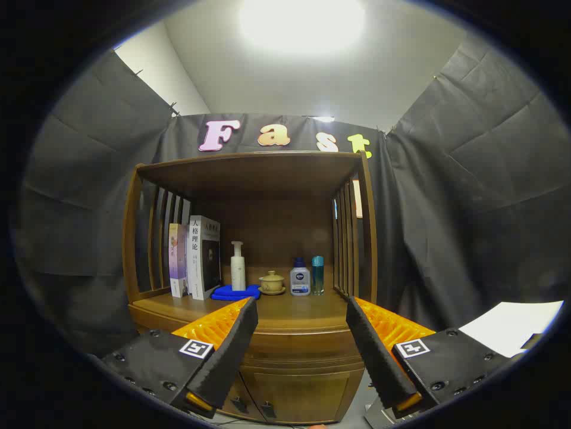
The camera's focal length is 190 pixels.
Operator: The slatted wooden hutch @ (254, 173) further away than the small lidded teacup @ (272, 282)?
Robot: nope
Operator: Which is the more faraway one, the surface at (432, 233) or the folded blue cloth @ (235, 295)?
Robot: surface at (432, 233)
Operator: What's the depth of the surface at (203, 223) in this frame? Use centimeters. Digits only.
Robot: 49.8
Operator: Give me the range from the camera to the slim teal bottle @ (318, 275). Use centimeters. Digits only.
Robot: 54.4
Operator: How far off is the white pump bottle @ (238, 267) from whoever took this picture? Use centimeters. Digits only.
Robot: 54.4
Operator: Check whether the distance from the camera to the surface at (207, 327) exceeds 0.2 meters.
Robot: nope
